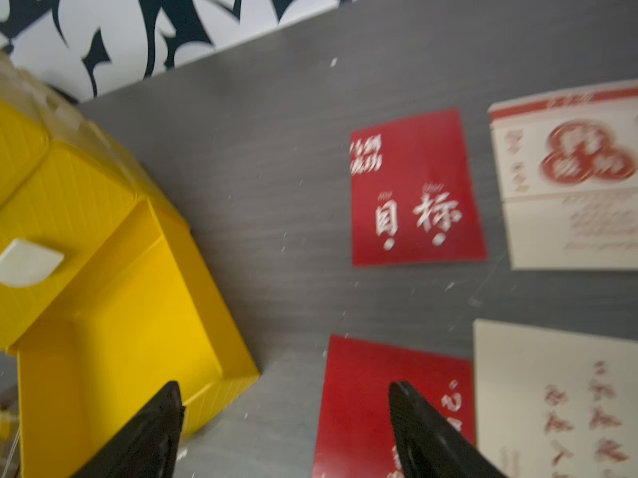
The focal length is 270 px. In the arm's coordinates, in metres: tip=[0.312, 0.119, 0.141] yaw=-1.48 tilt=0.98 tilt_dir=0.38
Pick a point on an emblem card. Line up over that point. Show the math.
Emblem card: at (586, 174)
Spot straight below the gripper: (359, 389)
Error right in the picture ≈ 0.176 m
Error up in the picture ≈ 0.131 m
Picture right, in the arm's axes = (cos(yaw), sin(yaw)) = (cos(-1.48), sin(-1.48)) = (0.091, -0.996)
Picture up, in the arm's axes = (-sin(yaw), cos(yaw)) = (0.996, 0.091)
Move = error right × picture right + error up × picture up = 0.176 × (0.091, -0.996) + 0.131 × (0.996, 0.091) = (0.146, -0.163) m
New position = tip + move = (0.312, 0.119) + (0.146, -0.163) = (0.458, -0.044) m
Distance to move = √(0.146² + (-0.163)²) = 0.219 m
Lined up already (within 0.02 m)? 0.219 ≥ 0.02, so no
